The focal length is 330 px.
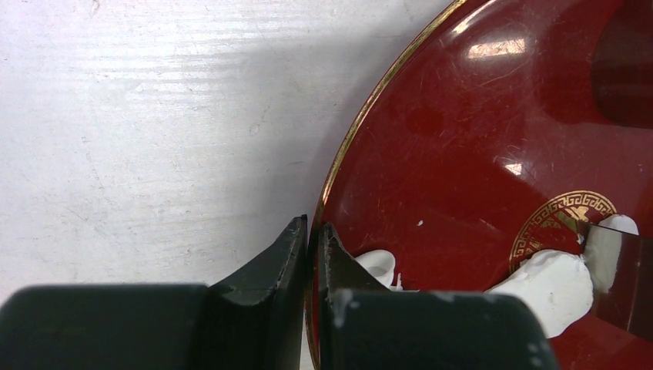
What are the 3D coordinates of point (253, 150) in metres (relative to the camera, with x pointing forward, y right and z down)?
(0.145, -0.031, -0.017)

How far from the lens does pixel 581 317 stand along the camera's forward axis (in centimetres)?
20.0

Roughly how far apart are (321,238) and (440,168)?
75 millimetres

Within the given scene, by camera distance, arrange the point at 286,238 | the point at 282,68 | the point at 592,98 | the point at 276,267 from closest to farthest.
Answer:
1. the point at 276,267
2. the point at 286,238
3. the point at 282,68
4. the point at 592,98

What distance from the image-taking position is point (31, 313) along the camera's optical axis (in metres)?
0.032

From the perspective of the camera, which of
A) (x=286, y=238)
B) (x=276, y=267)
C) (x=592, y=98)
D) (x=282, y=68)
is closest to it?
(x=276, y=267)

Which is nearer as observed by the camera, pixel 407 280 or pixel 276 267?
pixel 276 267

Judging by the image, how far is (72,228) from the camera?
141mm

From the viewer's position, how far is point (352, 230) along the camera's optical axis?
6.26 inches

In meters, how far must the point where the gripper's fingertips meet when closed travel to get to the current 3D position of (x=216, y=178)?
0.047

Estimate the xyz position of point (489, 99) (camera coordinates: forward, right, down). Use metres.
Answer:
(0.153, 0.076, -0.042)

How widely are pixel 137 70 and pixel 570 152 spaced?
0.205m

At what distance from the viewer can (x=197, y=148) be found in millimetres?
141

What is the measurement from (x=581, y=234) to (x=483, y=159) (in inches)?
3.20

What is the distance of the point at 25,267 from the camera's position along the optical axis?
0.469ft

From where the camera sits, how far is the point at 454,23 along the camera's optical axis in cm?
13.9

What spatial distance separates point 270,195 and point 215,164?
0.027 meters

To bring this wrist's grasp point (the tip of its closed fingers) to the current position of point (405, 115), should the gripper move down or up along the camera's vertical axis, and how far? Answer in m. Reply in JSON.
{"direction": "up", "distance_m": 0.050}

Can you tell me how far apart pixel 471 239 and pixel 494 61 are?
8.7 cm

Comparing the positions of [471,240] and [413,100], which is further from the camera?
[471,240]

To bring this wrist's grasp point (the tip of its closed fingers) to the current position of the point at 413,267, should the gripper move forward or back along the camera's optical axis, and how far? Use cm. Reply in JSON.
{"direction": "forward", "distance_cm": 2.2}

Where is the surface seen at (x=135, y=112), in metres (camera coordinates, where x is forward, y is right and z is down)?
(0.132, -0.076, -0.031)

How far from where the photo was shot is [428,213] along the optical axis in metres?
0.165

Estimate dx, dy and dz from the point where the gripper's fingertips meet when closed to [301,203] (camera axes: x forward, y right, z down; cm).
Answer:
(0.6, -0.6, -1.0)

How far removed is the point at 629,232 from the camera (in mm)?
185

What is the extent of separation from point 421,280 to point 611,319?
4.55 inches

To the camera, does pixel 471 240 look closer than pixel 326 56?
No
